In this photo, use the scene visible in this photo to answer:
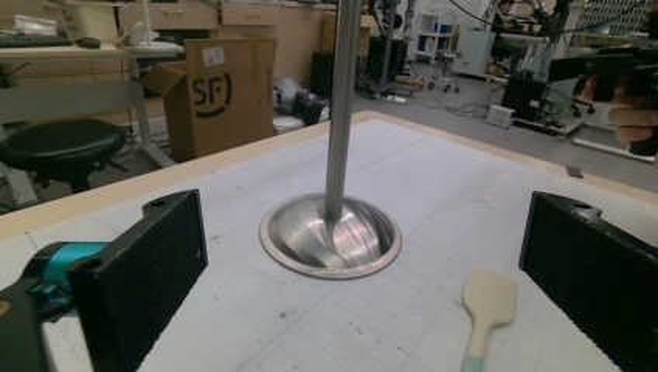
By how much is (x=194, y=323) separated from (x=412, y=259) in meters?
0.199

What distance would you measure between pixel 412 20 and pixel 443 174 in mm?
4630

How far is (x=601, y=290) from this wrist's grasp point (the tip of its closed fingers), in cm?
6.6

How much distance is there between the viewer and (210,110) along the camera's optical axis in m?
1.672

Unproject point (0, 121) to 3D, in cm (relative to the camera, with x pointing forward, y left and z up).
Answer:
(145.3, 142.4, 28.0)

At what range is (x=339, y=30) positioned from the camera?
0.878 feet

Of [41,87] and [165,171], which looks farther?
[41,87]

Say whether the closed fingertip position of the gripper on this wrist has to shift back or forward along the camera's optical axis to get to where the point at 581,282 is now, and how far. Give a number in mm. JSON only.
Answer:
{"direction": "back", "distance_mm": 39}

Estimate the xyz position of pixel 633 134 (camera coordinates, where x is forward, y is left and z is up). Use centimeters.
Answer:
(36.3, -33.1, 5.7)

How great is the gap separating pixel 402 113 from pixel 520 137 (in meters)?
1.017

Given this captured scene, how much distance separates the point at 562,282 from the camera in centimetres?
8.0

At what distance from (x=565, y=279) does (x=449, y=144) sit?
23.08 inches

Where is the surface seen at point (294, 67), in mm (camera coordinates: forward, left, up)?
(3321, 347, 1174)

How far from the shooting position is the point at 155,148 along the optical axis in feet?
6.048

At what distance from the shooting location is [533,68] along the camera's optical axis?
3229 mm

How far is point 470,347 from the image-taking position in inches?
9.64

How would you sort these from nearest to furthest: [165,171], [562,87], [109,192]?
[109,192] → [165,171] → [562,87]

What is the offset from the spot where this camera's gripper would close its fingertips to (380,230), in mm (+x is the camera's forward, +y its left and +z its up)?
(246, -46, -40)

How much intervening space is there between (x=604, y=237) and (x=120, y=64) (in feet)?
7.095

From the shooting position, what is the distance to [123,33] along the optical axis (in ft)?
4.751

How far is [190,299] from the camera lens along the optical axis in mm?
264

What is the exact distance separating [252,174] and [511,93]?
3.230m

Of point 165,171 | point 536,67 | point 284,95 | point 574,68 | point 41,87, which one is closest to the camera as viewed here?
point 574,68

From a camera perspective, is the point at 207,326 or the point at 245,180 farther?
the point at 245,180

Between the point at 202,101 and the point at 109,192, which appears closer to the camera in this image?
the point at 109,192

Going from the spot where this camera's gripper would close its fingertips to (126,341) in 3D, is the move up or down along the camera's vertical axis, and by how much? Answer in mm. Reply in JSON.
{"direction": "down", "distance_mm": 18}

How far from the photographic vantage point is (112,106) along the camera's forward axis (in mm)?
1715
